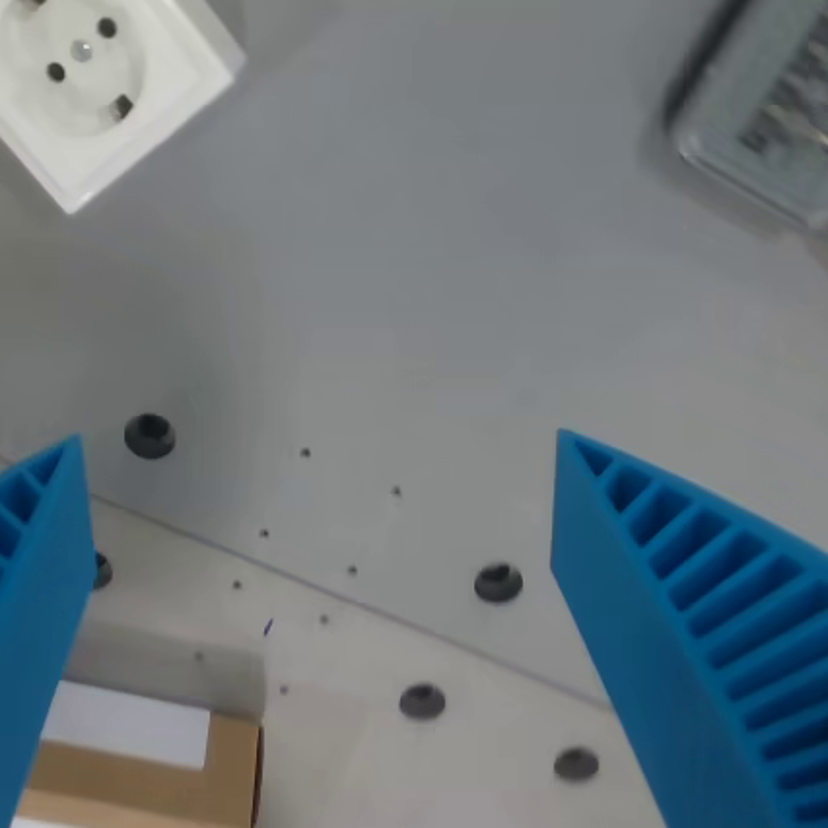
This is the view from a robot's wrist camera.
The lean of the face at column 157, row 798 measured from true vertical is 3 deg.
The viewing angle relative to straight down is 24 deg.
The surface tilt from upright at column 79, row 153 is 84 deg.
